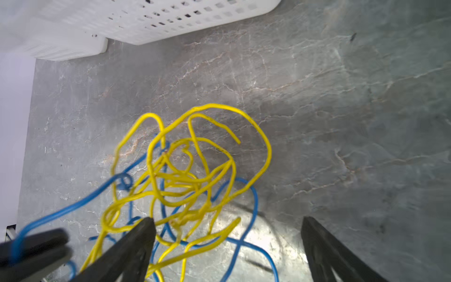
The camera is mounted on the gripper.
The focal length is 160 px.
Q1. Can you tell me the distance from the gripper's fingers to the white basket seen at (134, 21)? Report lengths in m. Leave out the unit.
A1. 0.17

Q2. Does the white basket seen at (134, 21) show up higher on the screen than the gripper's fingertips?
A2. yes

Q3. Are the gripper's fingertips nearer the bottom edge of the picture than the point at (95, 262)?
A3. no

